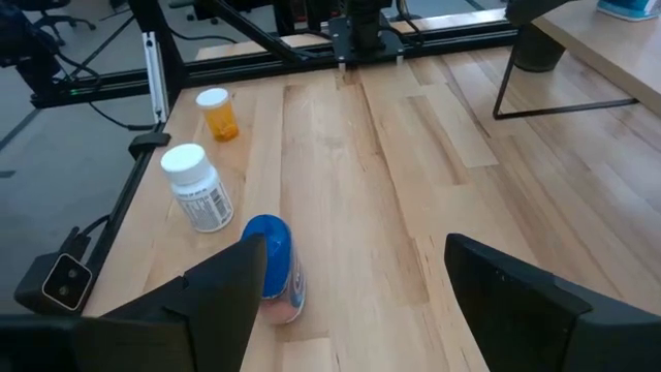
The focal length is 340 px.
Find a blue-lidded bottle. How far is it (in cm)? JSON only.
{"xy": [283, 293], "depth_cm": 25.6}
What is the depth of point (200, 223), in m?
0.367
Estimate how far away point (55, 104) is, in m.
0.640
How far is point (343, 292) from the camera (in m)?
0.314
